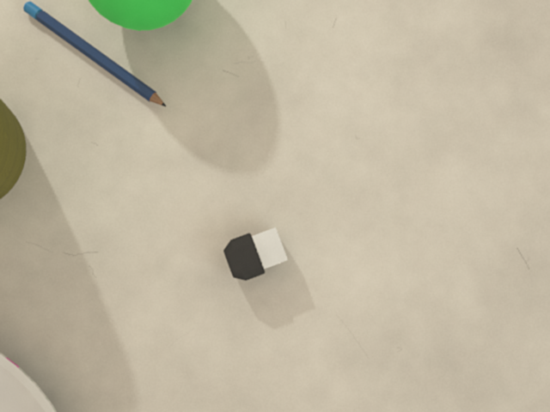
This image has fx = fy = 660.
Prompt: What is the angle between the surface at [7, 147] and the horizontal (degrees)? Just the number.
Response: 85

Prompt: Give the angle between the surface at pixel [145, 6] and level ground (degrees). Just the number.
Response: 63

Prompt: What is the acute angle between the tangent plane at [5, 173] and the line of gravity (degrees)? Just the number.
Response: 7

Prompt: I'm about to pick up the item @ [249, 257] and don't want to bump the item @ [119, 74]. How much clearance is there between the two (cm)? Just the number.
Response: 8.8

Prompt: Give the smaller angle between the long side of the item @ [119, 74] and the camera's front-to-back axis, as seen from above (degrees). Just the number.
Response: 54

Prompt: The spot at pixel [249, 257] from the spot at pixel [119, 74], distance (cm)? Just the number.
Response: 13.3

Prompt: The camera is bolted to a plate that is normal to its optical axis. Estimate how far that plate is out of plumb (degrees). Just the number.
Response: 85

